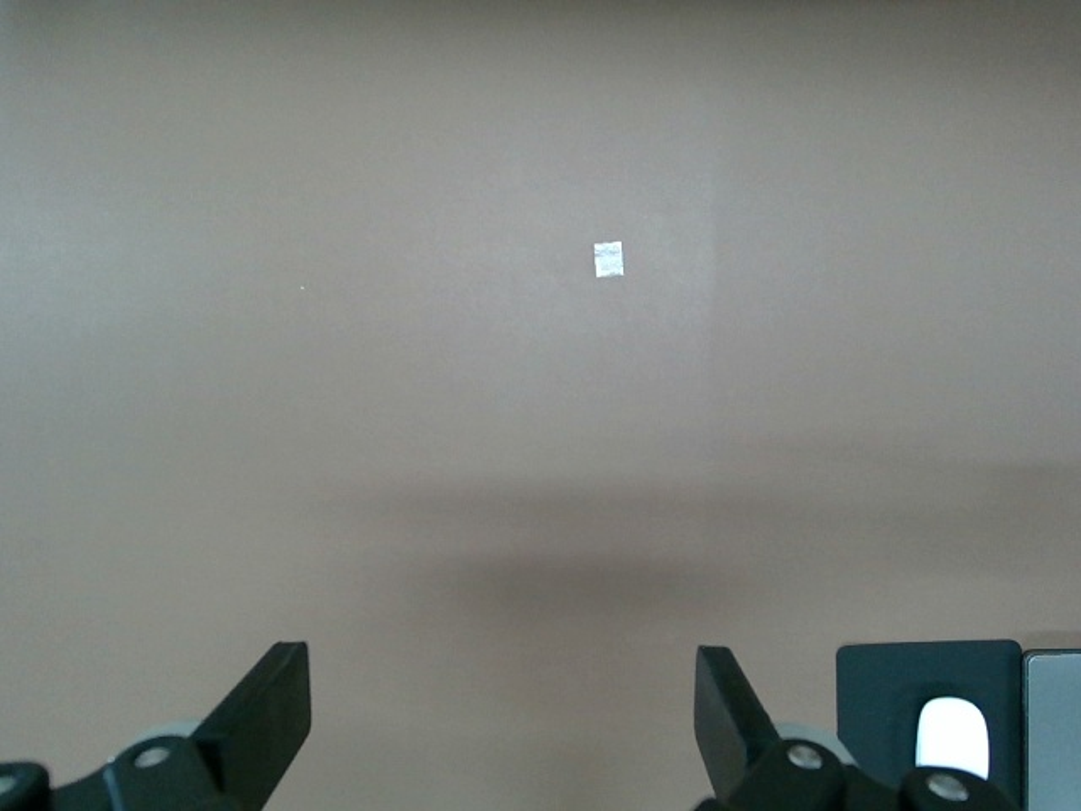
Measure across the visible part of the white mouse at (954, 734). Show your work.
True size ≈ 5.9 cm
Opposite edges: (917, 727), (988, 741)
Size in pixels = √((988 - 917)² + (741 - 727)²) = 72 px
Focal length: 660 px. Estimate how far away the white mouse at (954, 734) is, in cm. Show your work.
Distance from the camera = focal length × true size / size in pixels = 660 × 5.9 / 72 = 54.1 cm
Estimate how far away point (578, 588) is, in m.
0.60
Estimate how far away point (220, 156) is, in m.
0.58
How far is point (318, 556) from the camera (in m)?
0.62
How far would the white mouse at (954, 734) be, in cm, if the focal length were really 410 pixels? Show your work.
Distance from the camera = focal length × true size / size in pixels = 410 × 5.9 / 72 = 33.6 cm
